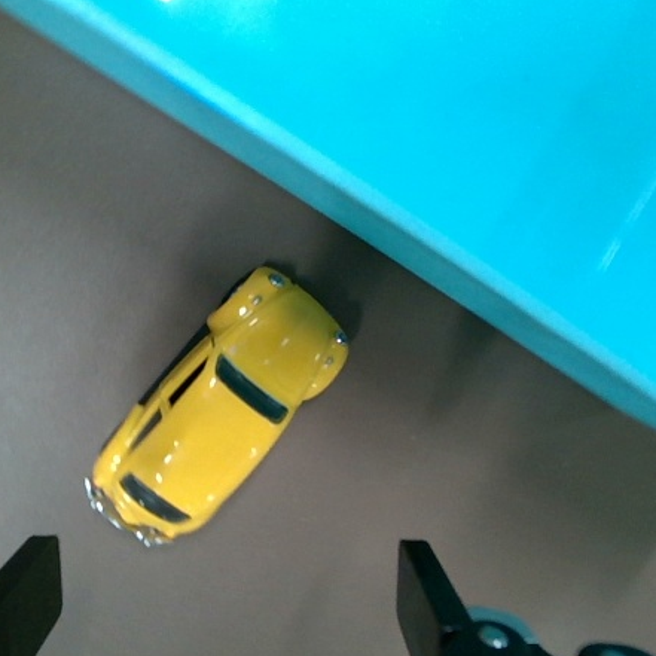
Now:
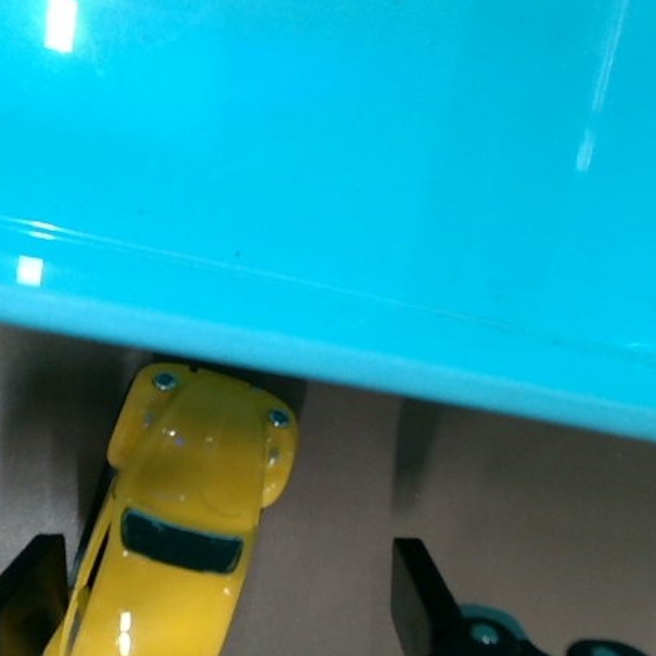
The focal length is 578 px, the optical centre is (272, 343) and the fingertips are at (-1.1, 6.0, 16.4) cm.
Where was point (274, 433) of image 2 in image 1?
[335, 345]
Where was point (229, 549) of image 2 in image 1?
[278, 410]
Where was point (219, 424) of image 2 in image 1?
[303, 322]
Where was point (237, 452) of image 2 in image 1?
[308, 346]
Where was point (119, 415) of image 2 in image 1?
[232, 293]
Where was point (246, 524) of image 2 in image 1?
[293, 399]
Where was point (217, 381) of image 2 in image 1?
[308, 297]
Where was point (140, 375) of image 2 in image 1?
[258, 270]
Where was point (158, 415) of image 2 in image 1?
[266, 300]
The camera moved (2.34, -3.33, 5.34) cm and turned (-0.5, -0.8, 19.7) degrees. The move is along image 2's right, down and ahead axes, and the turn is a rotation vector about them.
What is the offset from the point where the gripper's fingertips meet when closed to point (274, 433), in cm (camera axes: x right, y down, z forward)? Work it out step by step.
Match in image 1: (335, 345)
Lens distortion: small
Corrected for the turn = (335, 345) rotated by (0.5, 0.8, -19.7) degrees = (339, 317)
Parallax in y = 317 - 433 = -116 px
Pixels from centre = 317 - 343 = -26 px
Depth = (focal length * move down - pixels from centre * move ahead) / parallax = (578 * (-3.33) - (-26) * 5.34) / (-116) = (-1924.74 - (-138.84)) / (-116) = -1785.9 / (-116) = 15.4 cm
Right of the camera = (x - centre x) * depth / focal length = (274 - 272) * 15.4 / 578 = 0.1 cm
Down from the camera = (y - centre y) * depth / focal length = (433 - 343) * 15.4 / 578 = 2.4 cm
Offset = (right, down, depth) - fingertips = (0.1, 2.4, 15.4) - (-1.1, 6.0, 16.4) = (1.2, -3.6, -1.0) cm
Would the fingertips close on that exact spot? no
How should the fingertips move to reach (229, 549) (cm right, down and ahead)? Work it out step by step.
Match in image 1: (278, 410)
Lens distortion: small
Corrected for the turn = (278, 410) rotated by (0.5, 0.8, -19.7) degrees = (307, 398)
Parallax in y = 398 - 549 = -151 px
Pixels from centre = 398 - 343 = 55 px
Depth = (focal length * move down - pixels from centre * move ahead) / parallax = (578 * (-3.33) - 55 * 5.34) / (-151) = (-1924.74 - 293.7) / (-151) = -2218.44 / (-151) = 14.7 cm
Right of the camera = (x - centre x) * depth / focal length = (229 - 272) * 14.7 / 578 = -1.1 cm
Down from the camera = (y - centre y) * depth / focal length = (549 - 343) * 14.7 / 578 = 5.2 cm
Offset = (right, down, depth) - fingertips = (-1.1, 5.2, 14.7) - (-1.1, 6.0, 16.4) = (0.0, -0.8, -1.7) cm
Would the fingertips close on that exact spot? yes
